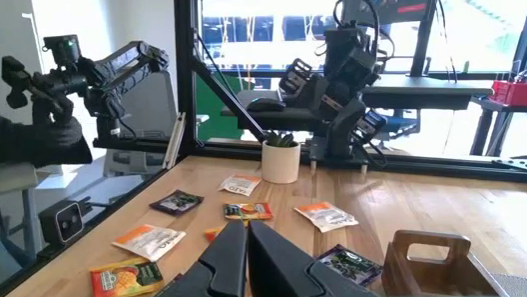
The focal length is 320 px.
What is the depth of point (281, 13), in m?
3.15
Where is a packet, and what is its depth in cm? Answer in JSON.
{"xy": [128, 279], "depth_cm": 36.9}
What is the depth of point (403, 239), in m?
0.34
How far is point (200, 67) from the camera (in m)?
0.75
